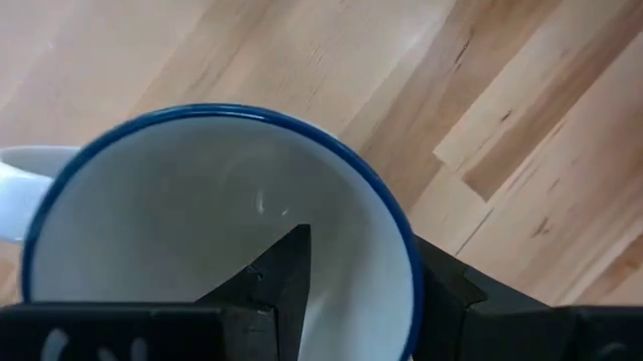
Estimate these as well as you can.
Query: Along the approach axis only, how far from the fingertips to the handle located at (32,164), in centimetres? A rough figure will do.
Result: Around 6 centimetres forward.
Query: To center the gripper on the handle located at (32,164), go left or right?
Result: Left!
